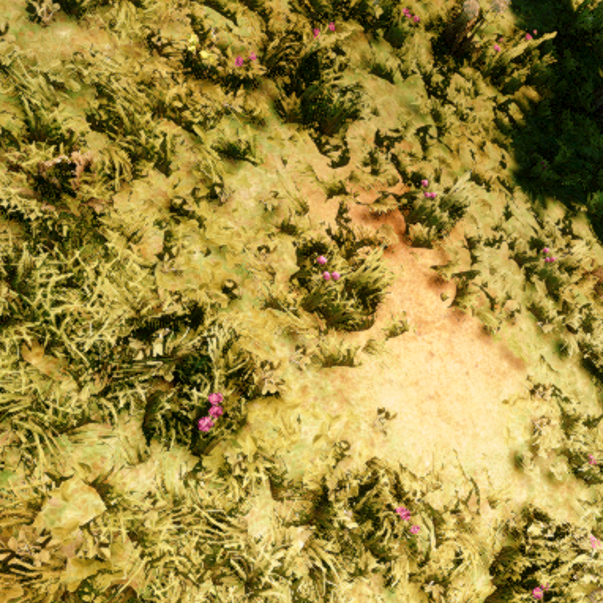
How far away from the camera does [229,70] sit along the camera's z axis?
3.19m

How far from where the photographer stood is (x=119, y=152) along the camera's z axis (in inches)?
113

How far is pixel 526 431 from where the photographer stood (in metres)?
3.41

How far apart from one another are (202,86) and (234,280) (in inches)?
50.3

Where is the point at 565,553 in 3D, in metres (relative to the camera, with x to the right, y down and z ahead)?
(1.71, 1.63, 2.98)

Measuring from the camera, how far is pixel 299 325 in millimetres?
2893

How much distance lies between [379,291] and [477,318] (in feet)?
2.85

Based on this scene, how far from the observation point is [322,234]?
329cm

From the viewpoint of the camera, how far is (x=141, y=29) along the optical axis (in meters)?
3.16

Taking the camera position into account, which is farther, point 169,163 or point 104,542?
point 169,163

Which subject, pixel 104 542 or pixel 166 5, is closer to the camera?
pixel 104 542

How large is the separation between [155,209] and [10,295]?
0.84 meters

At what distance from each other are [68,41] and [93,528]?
2508 millimetres

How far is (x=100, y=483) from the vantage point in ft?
7.67

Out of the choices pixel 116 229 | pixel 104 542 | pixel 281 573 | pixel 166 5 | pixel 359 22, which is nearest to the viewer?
pixel 104 542

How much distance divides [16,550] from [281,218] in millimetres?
2128

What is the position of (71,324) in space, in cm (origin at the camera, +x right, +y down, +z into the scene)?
(-107, 12, 251)

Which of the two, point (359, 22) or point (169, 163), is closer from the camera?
point (169, 163)

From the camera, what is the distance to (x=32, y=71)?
2769mm

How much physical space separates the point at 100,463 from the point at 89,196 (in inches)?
52.0

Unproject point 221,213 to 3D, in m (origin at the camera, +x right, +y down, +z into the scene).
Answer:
(-0.45, -0.50, 3.06)

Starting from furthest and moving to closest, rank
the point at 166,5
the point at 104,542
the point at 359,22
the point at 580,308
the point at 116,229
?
the point at 359,22
the point at 580,308
the point at 166,5
the point at 116,229
the point at 104,542

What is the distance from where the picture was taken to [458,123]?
432 cm
